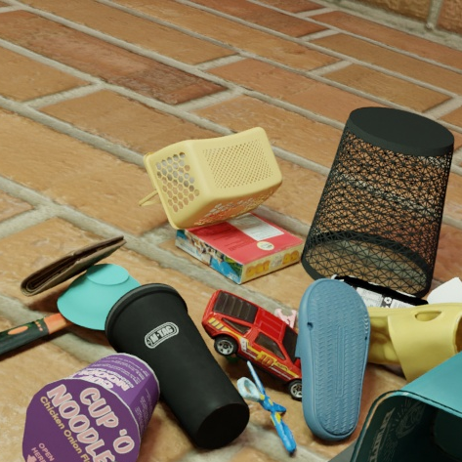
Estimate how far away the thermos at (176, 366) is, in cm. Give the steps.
Edge pixels: (124, 294), (240, 434)
Physical size across the view ≈ 21.5 cm
Size in pixels = √((240 − 124)² + (434 − 294)²) = 182 px
Focal length ≈ 900 px
Depth = focal length × physical size ÷ size in pixels = 900 × 21.5 ÷ 182 = 106.3 cm
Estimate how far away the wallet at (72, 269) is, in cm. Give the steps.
Edge pixels: (20, 290), (124, 239)
Physical size across the view ≈ 15.1 cm
Size in pixels = √((124 − 20)² + (290 − 239)²) = 116 px
Depth = focal length × physical size ÷ size in pixels = 900 × 15.1 ÷ 116 = 117.2 cm
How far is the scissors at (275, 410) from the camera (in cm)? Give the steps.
Edge pixels: (239, 378), (295, 451)
Physical size across the view ≈ 10.7 cm
Size in pixels = √((295 − 239)² + (451 − 378)²) = 92 px
Depth = focal length × physical size ÷ size in pixels = 900 × 10.7 ÷ 92 = 104.7 cm
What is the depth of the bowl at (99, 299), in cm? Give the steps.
Edge pixels: (119, 265), (73, 323)
Physical size across the view ≈ 9.6 cm
Size in pixels = √((119 − 73)² + (323 − 265)²) = 74 px
Depth = focal length × physical size ÷ size in pixels = 900 × 9.6 ÷ 74 = 116.8 cm
